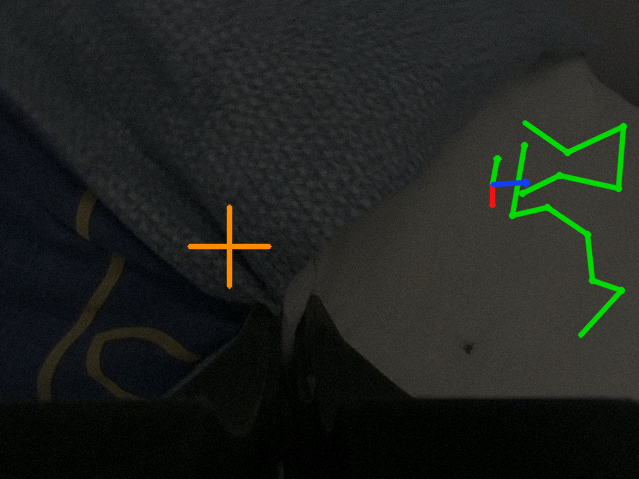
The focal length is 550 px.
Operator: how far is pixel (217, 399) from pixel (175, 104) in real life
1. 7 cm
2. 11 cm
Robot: 1
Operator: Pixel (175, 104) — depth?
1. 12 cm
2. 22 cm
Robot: 1
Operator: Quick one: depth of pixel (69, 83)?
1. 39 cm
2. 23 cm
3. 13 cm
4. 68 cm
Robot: 3
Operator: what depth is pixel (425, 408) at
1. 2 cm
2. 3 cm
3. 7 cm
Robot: 2
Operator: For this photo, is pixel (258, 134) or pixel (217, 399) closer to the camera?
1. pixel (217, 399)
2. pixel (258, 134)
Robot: 1
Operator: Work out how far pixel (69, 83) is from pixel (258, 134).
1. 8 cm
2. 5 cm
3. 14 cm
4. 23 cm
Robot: 2
